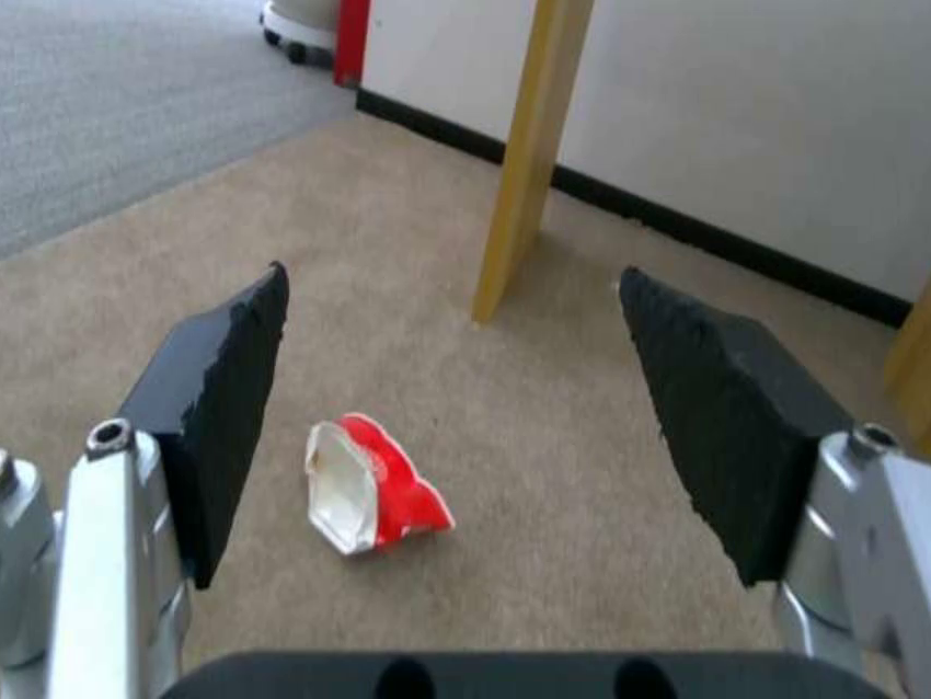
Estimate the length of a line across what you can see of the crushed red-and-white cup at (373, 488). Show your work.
Physical size ~ 13.4 cm
Opposite edges: (353, 413), (388, 544)
Size in pixels = sqrt((388 - 353)**2 + (544 - 413)**2) = 136 px
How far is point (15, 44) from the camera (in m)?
1.314
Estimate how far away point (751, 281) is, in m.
1.127
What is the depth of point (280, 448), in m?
0.545
